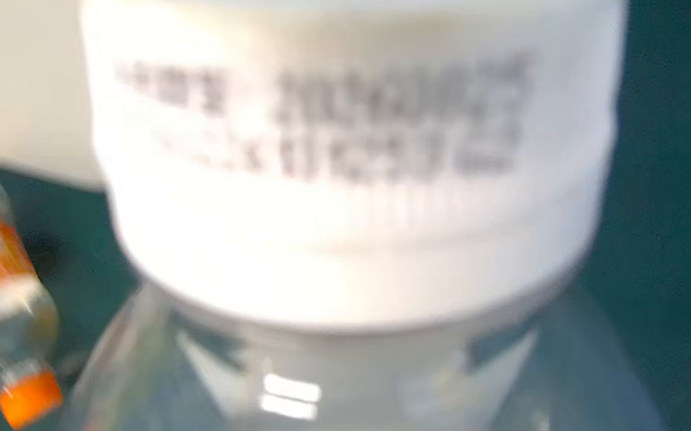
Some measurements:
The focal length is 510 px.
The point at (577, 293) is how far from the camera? The camera is 34.3 centimetres from the point at (577, 293).
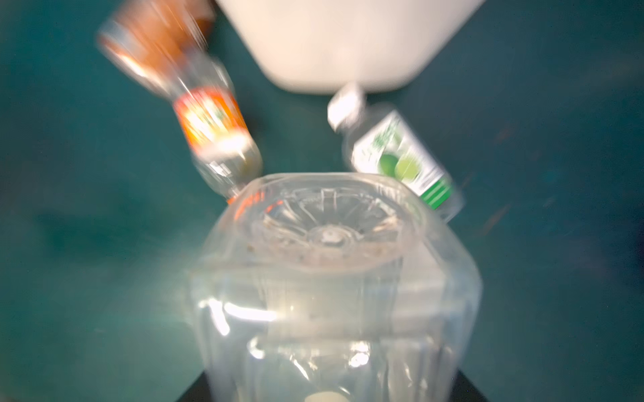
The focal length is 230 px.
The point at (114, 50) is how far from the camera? The camera is 21.5 centimetres from the point at (114, 50).
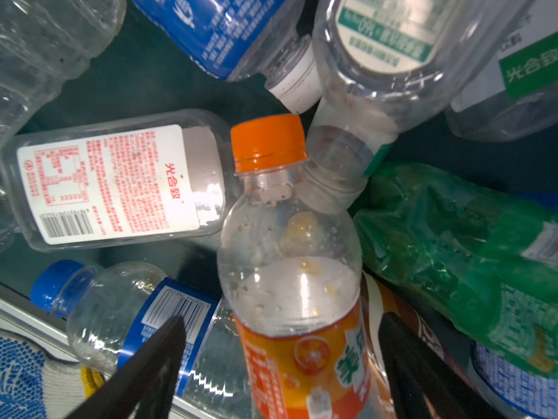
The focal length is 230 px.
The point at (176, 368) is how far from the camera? The camera is 9.3 centimetres from the point at (176, 368).
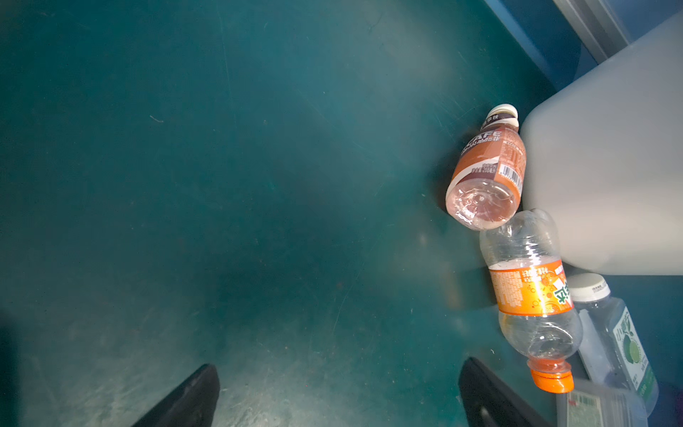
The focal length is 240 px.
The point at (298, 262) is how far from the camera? The camera is 17.3 centimetres from the point at (298, 262).
